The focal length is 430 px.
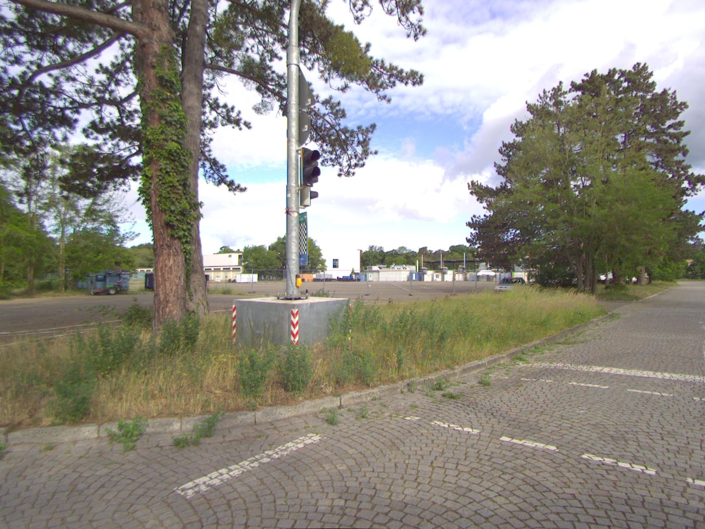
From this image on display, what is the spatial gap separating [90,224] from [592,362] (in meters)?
28.6

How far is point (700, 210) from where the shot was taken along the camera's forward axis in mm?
57882

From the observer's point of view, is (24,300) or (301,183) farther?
(24,300)

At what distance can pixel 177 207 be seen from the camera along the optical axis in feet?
28.1

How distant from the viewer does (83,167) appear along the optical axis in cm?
1175

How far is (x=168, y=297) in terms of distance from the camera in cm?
860

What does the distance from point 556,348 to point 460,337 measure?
102 inches

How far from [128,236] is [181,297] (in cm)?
2340

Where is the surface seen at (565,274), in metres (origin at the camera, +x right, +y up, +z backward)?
(16.70, -0.75, -34.75)

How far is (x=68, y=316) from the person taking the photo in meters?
13.2

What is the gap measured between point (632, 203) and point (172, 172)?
32212 millimetres

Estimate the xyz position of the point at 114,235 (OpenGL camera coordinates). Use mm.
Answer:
(-16523, 1944, -29546)

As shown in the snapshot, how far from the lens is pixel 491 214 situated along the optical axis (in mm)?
37399

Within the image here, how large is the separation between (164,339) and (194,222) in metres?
4.66

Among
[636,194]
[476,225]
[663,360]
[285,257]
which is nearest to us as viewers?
[285,257]

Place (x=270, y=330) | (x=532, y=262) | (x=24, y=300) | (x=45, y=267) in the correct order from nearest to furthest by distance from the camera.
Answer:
(x=270, y=330) → (x=24, y=300) → (x=45, y=267) → (x=532, y=262)

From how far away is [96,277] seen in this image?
99.6ft

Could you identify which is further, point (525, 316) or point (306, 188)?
point (525, 316)

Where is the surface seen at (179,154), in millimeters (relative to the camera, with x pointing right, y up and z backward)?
(-3502, 2132, -8635)

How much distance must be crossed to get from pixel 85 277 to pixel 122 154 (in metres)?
22.4

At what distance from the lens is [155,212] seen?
331 inches

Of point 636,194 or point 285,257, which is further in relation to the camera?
point 636,194

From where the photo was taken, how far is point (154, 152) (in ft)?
27.2
